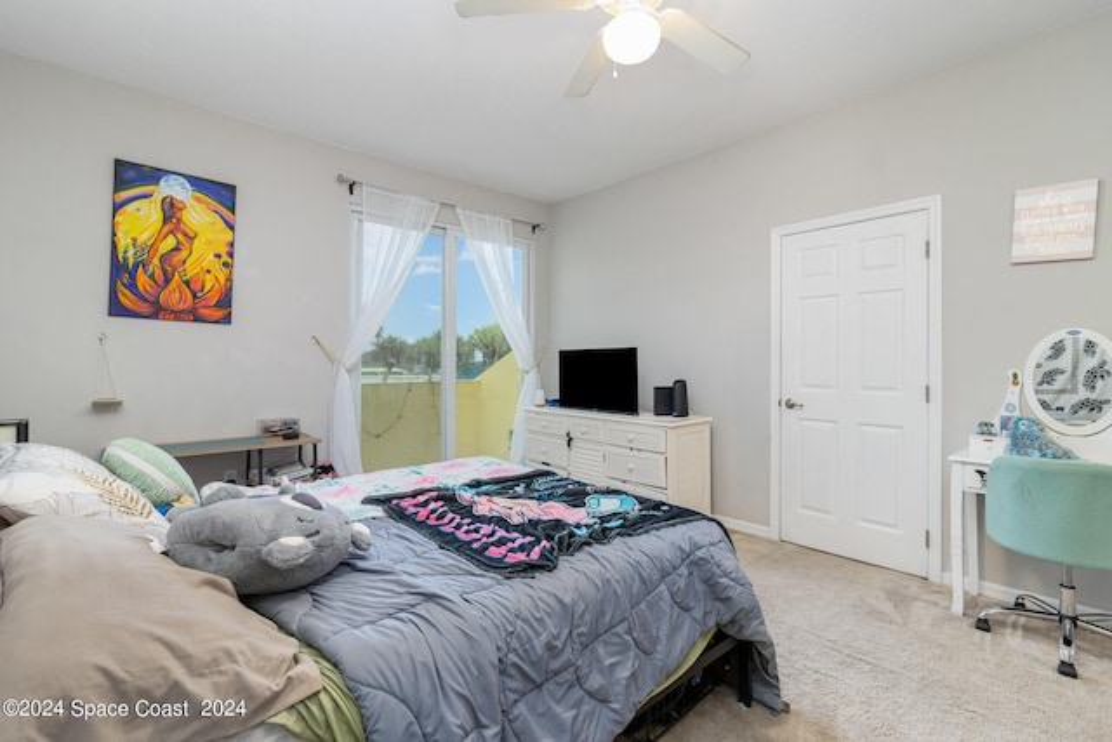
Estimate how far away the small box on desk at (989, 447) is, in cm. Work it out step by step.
Edge pixels: (968, 448), (1005, 448)
Actual span ≈ 17.8 cm
Span in pixels = 1005 - 968 = 37 px
Focal length ≈ 510 px
Distance from the camera = focal length × actual span / span in pixels = 510 × 17.8 / 37 = 245.4 cm
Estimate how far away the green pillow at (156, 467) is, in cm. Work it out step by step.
Edge pixels: (113, 440), (194, 503)
Actual span ≈ 41.3 cm
Span in pixels = √((194 - 113)² + (503 - 440)²) = 103 px
Distance from the camera = focal length × actual span / span in pixels = 510 × 41.3 / 103 = 204.5 cm
